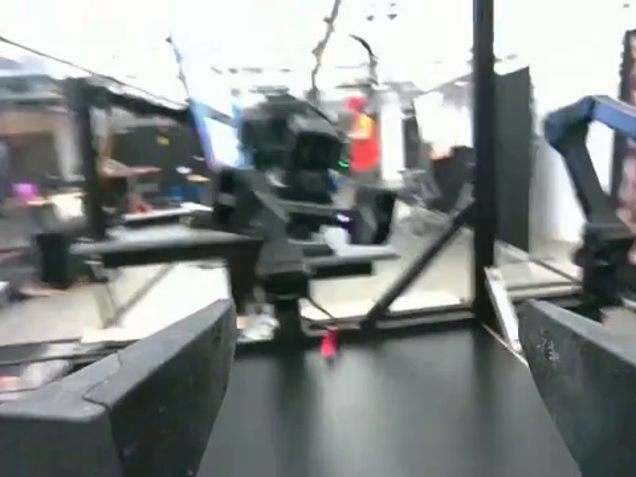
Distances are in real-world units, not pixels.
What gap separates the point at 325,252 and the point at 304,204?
708mm

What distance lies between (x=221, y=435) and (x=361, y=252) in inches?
27.10

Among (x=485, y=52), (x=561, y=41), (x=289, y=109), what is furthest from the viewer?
(x=561, y=41)

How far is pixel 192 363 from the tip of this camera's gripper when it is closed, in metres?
0.048

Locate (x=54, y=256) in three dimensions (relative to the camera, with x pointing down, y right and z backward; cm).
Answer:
(16.5, -239.9, -403.0)

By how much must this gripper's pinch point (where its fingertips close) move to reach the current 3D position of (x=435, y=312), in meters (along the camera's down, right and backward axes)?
(0.123, 0.212, -0.715)

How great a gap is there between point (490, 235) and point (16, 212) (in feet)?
15.838

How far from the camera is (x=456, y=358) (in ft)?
2.143

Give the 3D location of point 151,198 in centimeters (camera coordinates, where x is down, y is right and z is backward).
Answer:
(-46.7, -192.4, -508.9)

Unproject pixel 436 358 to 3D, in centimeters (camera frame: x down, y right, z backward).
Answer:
(18.8, 18.6, -65.9)

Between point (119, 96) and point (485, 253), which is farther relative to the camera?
point (119, 96)

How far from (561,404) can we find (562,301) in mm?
897

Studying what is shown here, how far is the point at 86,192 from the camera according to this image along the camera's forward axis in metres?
1.087

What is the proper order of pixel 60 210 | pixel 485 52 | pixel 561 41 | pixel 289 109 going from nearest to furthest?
pixel 289 109
pixel 485 52
pixel 561 41
pixel 60 210

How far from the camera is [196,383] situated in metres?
0.084

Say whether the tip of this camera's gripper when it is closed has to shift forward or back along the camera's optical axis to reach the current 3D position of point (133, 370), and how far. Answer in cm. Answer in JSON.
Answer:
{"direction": "back", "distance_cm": 3.9}

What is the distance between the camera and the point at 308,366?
67.7 centimetres

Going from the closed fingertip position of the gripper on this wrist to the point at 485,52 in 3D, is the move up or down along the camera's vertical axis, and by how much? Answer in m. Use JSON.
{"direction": "up", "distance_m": 0.313}

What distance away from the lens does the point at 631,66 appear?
8.080ft

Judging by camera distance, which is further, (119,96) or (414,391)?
(119,96)

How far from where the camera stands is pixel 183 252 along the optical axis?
3.598 ft

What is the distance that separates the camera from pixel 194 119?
1.001 metres

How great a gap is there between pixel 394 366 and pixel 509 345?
0.642 feet

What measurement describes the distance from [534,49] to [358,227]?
13.080 ft

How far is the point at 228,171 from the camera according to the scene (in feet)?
1.266

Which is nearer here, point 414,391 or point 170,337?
point 170,337

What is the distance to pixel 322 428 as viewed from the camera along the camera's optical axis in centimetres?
52.3
